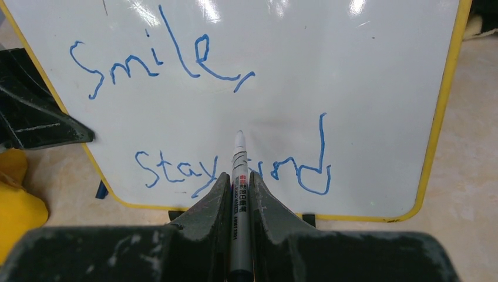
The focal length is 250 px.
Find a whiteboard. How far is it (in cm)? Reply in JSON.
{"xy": [313, 73], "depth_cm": 19.0}
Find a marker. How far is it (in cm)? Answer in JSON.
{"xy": [241, 252], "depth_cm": 8.6}
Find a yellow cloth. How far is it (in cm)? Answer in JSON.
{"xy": [23, 208], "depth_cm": 35.3}
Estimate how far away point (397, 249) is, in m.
0.032
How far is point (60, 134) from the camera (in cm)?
27.2
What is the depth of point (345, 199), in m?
0.249
